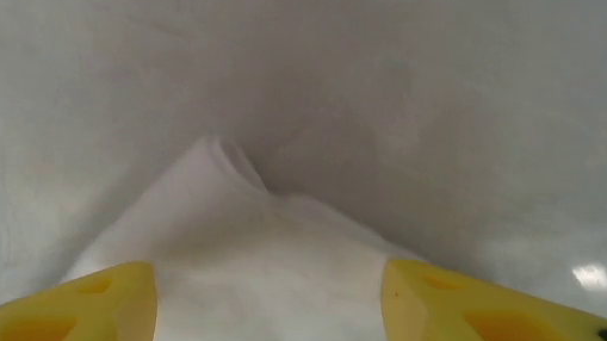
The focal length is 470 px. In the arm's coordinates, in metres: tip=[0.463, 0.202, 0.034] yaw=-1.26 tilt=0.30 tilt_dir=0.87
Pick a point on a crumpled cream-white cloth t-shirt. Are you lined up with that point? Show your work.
Crumpled cream-white cloth t-shirt: pixel (241, 221)
Spot straight below the gripper: (276, 248)
Error right in the image: about -0.008 m
Error up in the image: about 0.007 m
Image right, in the arm's axes = (cos(yaw), sin(yaw)) = (cos(-1.26), sin(-1.26)) = (0.306, -0.952)
Image up, in the arm's axes = (-sin(yaw), cos(yaw)) = (0.952, 0.306)
Move = error right * image right + error up * image up = -0.008 * (0.306, -0.952) + 0.007 * (0.952, 0.306) = (0.004, 0.010) m
New position = tip + move = (0.463, 0.202) + (0.004, 0.010) = (0.467, 0.212) m
Length of the move = sqrt(0.004^2 + 0.010^2) = 0.011 m
Lined up (within 0.02 m)? 0.011 < 0.02, so yes
